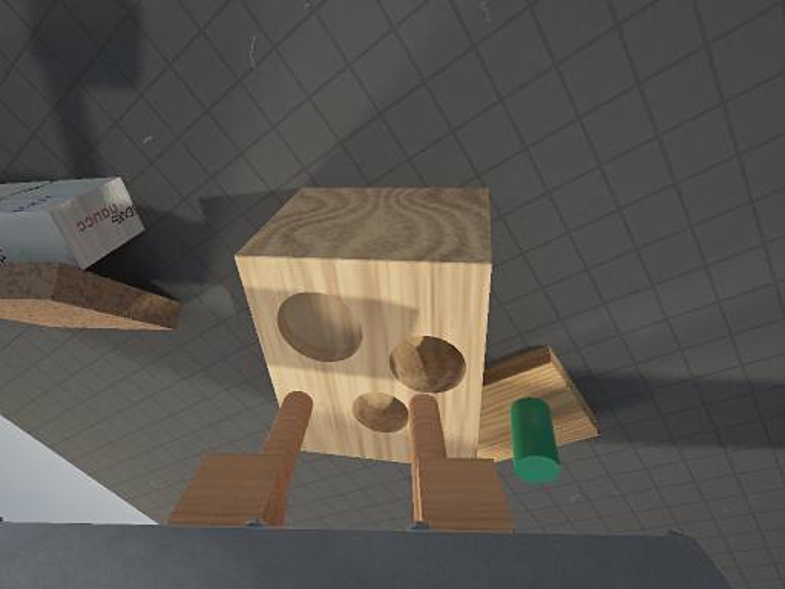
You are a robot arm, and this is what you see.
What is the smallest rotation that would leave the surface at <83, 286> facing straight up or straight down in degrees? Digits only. 90
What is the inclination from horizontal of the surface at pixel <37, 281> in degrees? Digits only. 47
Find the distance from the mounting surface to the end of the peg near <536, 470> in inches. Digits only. 1.7
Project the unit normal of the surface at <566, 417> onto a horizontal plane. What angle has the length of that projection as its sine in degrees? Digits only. 0
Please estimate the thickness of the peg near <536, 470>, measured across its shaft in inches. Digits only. 1.0
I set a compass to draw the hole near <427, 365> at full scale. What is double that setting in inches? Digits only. 1.3
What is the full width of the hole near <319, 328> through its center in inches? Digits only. 1.5
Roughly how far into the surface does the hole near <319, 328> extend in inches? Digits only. 0.3
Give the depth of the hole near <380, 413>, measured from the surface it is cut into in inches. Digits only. 0.6
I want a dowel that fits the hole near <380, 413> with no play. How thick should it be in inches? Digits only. 1.1
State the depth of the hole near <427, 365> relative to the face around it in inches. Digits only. 1.1
